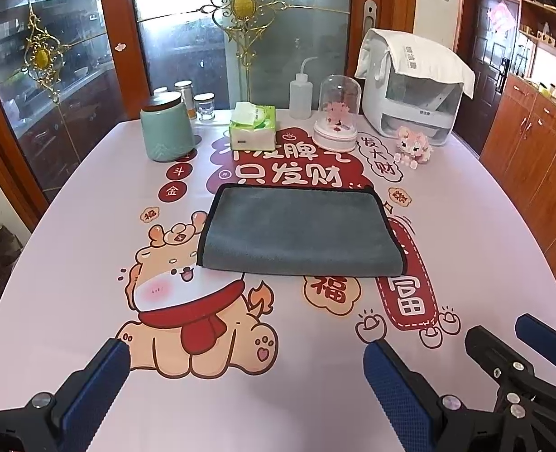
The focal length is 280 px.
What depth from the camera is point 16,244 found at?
104.3 cm

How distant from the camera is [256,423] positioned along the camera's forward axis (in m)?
0.24

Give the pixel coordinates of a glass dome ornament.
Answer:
(338, 112)

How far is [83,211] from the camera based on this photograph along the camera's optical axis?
1.507ft

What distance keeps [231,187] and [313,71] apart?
0.54m

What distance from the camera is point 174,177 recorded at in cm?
53.0

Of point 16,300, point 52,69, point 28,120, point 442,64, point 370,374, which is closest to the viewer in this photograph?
point 370,374

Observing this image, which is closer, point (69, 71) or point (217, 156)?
point (217, 156)

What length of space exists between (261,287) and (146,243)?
0.20 meters

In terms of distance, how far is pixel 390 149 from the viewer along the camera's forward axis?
2.171ft

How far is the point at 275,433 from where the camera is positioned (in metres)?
0.23

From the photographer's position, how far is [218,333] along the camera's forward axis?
311mm

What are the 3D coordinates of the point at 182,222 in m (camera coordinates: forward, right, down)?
(0.440, -0.156, -0.008)

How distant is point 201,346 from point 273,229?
20.2 cm

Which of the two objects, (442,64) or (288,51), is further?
(288,51)

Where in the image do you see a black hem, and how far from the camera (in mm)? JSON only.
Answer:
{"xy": [297, 187], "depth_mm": 499}

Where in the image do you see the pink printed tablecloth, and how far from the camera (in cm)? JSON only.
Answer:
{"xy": [74, 246], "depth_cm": 39.5}

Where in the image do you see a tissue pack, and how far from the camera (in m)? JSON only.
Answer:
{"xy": [252, 128], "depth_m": 0.565}

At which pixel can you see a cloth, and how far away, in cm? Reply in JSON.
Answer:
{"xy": [428, 58], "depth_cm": 52.7}

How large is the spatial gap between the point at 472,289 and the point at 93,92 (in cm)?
123.8

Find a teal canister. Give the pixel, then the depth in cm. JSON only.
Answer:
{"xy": [166, 130], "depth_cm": 52.0}

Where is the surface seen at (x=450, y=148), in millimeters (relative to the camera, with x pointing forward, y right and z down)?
(730, 544, -258)

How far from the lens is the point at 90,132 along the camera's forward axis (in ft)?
2.87
